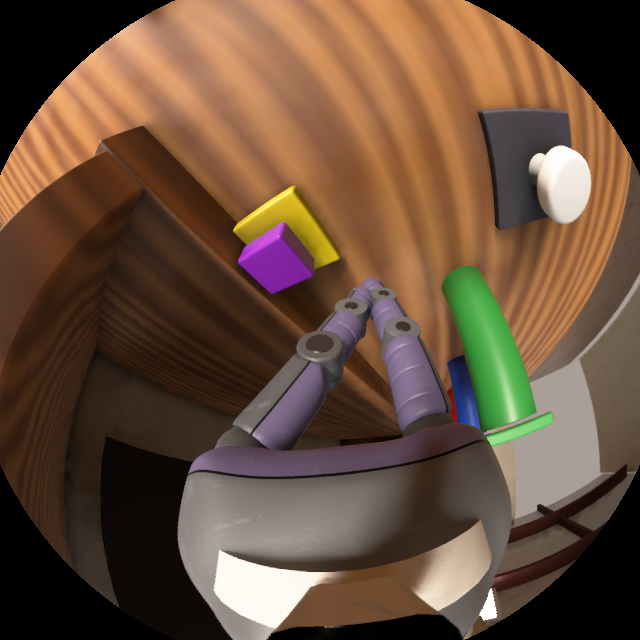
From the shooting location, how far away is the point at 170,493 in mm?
227

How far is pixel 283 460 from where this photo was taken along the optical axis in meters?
0.040

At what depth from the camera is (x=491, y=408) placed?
0.094 metres

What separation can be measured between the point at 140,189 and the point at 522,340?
491 mm

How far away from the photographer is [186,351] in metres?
0.220

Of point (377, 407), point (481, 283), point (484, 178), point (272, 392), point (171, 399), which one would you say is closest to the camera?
point (272, 392)

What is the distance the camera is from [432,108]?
61 mm

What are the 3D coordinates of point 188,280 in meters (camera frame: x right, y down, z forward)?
(-0.091, -0.027, 0.125)

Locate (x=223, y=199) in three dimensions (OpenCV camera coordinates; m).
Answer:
(-0.065, -0.082, 0.117)

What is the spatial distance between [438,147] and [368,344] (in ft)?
0.737

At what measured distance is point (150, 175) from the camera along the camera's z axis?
7.0cm

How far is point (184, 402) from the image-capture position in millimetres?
471

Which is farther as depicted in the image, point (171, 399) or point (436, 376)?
point (171, 399)

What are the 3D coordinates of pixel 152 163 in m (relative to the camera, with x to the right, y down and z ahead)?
(-0.097, -0.090, 0.070)

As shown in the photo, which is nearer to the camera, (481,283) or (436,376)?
(436,376)

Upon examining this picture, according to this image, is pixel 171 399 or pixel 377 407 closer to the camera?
pixel 377 407

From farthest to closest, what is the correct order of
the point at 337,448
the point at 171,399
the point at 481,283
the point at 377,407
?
the point at 171,399 > the point at 377,407 > the point at 481,283 > the point at 337,448

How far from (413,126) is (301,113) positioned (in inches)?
2.42

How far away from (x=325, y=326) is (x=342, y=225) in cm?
7.9

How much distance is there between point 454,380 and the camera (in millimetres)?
280

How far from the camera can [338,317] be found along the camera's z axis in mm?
100

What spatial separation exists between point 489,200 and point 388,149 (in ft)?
0.272
